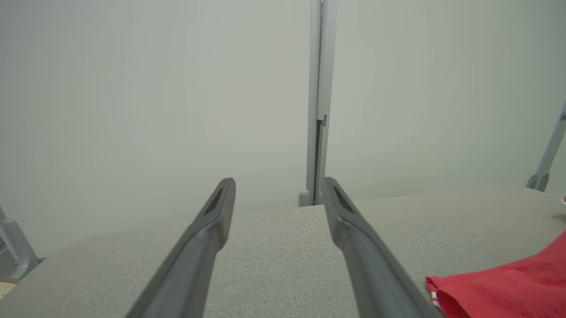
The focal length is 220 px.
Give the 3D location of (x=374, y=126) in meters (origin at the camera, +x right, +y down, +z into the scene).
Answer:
(0.298, -0.138, 0.720)

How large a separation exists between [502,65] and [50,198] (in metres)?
1.56

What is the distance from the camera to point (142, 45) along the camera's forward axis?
0.54 meters

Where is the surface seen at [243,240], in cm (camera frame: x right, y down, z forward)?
(-6.7, 11.9, 35.2)

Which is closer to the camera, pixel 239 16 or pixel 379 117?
pixel 239 16

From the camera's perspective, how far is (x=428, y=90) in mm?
701

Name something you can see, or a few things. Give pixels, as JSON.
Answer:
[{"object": "garment", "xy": [504, 286]}]

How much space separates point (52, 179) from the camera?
622 mm

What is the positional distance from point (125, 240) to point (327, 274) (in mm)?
351

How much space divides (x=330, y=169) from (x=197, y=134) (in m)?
0.45

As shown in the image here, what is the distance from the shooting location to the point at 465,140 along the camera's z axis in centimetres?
79.7

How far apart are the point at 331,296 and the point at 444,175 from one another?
2.748ft

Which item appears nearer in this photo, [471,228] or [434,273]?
[434,273]

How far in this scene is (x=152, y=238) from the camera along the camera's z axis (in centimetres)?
37.0

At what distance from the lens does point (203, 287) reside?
0.07 m

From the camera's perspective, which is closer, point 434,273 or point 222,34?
point 434,273

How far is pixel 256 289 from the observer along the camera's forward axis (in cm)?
26.0

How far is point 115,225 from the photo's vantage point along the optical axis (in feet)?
2.33
